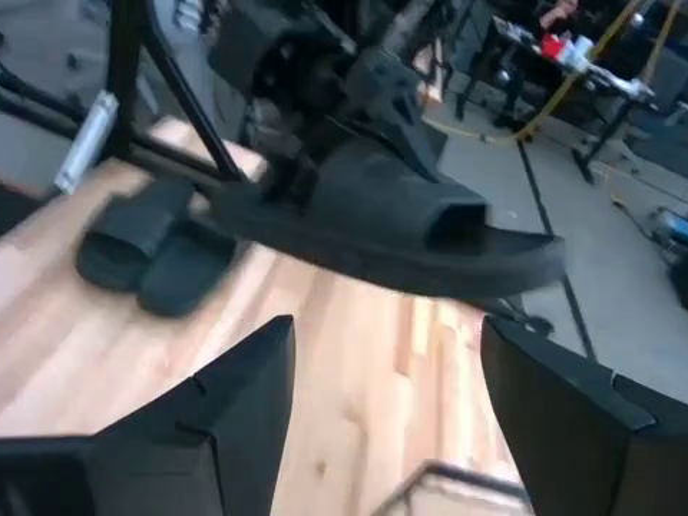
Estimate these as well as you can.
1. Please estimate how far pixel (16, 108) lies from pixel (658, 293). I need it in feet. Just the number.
11.9
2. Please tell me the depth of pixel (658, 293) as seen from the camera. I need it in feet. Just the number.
10.3
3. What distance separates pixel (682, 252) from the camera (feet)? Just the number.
12.2
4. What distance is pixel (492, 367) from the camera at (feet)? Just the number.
0.3
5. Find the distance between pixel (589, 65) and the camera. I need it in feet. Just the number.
12.7
